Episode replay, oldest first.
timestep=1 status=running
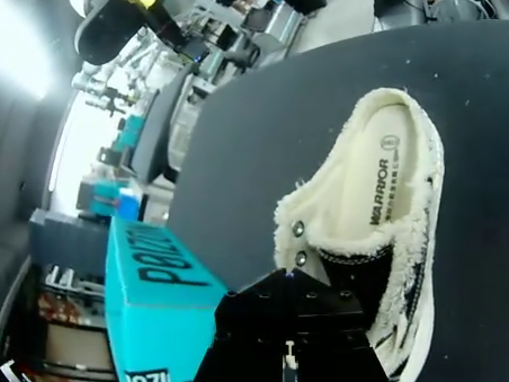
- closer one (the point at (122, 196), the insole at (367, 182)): insole at (367, 182)
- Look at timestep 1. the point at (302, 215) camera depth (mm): 128
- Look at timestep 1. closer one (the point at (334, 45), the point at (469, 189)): point at (469, 189)
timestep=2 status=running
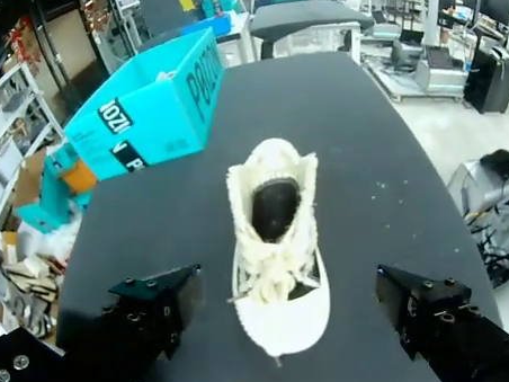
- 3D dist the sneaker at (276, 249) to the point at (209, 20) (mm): 1503
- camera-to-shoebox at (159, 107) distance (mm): 356
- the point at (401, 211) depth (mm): 265
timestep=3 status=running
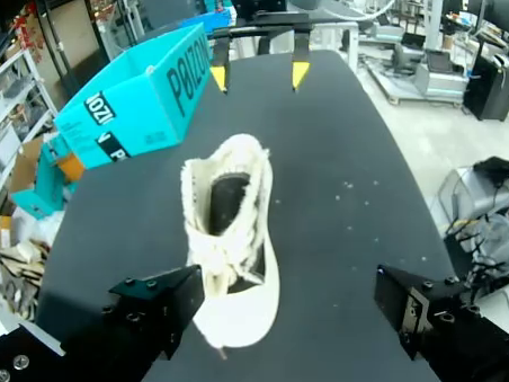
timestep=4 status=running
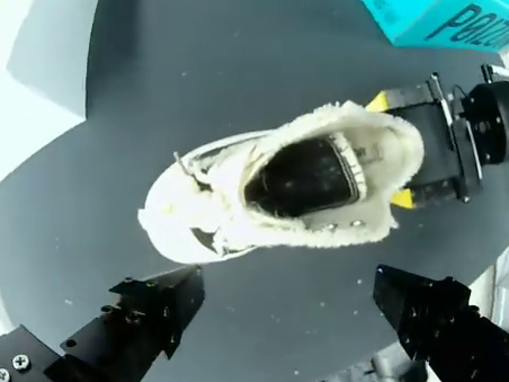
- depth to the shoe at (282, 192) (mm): 158
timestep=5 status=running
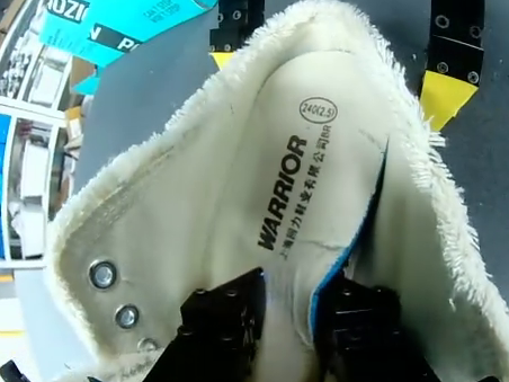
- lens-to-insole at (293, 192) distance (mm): 97
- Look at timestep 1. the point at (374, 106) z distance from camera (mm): 161
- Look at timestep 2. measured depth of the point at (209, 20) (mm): 1178
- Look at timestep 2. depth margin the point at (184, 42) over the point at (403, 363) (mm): 444
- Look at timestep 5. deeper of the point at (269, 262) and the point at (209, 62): point at (209, 62)
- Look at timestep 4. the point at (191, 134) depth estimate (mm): 223
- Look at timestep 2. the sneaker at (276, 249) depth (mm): 191
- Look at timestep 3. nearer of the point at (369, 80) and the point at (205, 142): point at (205, 142)
